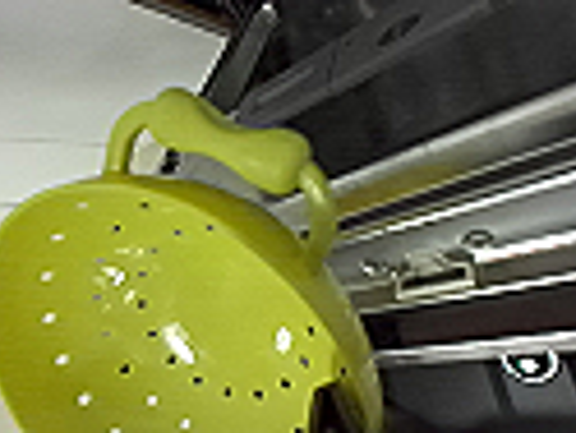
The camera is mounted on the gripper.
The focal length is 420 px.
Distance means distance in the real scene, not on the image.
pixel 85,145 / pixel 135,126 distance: 99.9 cm
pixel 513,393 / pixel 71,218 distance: 51.4 cm
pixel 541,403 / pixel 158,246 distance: 48.4 cm
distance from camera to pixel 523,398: 47.8 cm
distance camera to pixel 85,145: 101.9 cm
